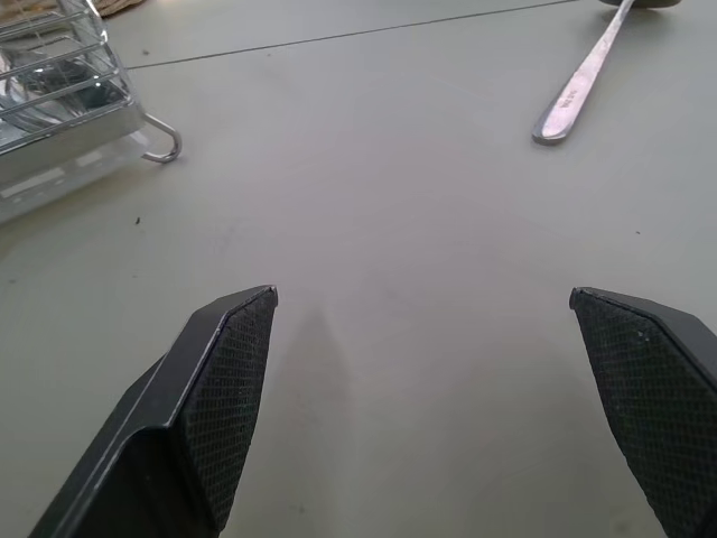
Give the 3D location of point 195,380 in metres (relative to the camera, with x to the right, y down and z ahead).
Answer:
(-0.022, 0.015, 0.061)

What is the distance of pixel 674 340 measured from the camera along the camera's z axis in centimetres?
6.6

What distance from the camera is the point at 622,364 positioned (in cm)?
7.9

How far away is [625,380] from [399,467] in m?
0.047

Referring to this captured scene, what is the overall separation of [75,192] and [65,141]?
0.086 ft

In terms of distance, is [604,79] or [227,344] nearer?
[227,344]

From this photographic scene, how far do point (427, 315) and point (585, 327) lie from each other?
0.126 ft

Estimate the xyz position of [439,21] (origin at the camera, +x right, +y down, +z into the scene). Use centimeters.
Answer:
(5.0, -14.4, 25.3)

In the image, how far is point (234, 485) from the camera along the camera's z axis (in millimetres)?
70

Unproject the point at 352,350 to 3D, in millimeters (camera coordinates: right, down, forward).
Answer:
(0, 20, 114)

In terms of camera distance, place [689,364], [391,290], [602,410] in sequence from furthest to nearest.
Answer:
[391,290], [602,410], [689,364]

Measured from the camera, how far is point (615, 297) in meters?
0.086

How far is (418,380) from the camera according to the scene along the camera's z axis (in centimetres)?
10.6

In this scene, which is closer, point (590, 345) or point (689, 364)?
point (689, 364)

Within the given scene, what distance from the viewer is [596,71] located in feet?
0.616

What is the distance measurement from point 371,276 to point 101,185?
0.409 ft

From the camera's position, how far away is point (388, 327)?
11.7 centimetres

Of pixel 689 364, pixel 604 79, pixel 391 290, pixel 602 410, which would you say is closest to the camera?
pixel 689 364

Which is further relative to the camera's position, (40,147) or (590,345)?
(40,147)

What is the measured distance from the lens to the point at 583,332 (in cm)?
9.5

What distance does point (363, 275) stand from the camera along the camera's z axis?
0.425 feet

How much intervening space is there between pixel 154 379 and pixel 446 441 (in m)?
0.063

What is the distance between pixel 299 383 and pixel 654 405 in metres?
0.073
